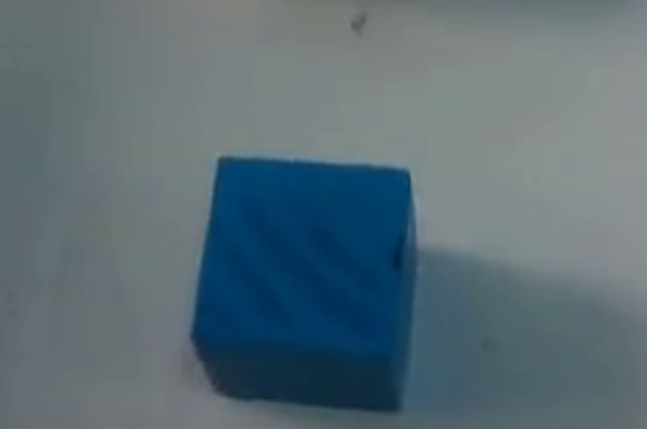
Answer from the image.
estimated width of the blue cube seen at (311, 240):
0.051 meters
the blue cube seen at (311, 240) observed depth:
0.403 meters
